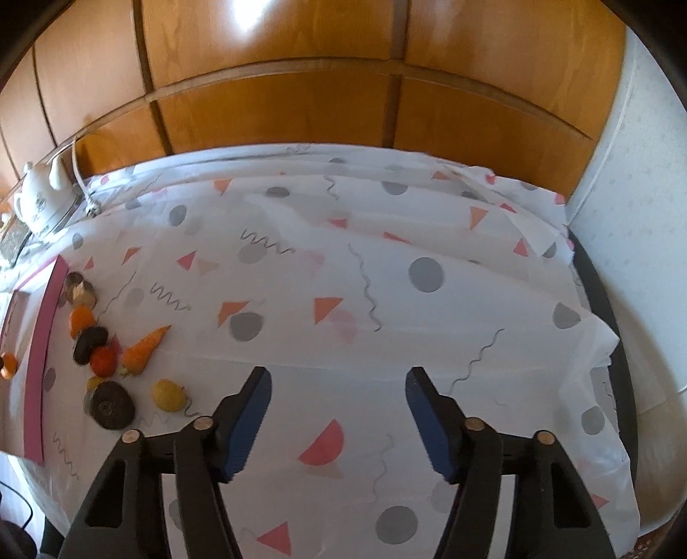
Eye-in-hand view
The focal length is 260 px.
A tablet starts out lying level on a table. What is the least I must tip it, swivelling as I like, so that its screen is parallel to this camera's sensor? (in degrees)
38
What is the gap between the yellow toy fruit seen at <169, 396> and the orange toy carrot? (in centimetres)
3.3
